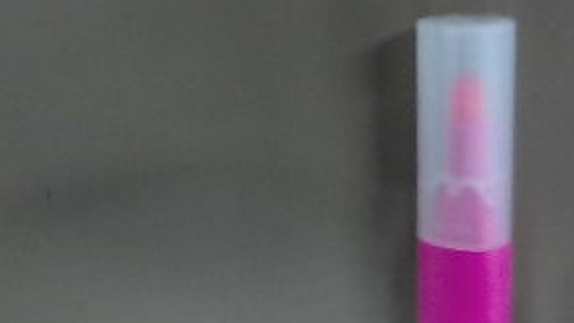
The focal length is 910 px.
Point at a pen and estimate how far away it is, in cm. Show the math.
Location: (466, 54)
Edge pixels: (419, 296), (512, 296)
Size in pixels = 512 − 419 = 93 px
Physical size ≈ 1.5 cm
Depth = focal length × physical size ÷ size in pixels = 910 × 1.5 ÷ 93 = 14.7 cm
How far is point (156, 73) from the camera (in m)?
0.158
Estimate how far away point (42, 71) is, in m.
0.159
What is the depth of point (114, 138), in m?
0.161
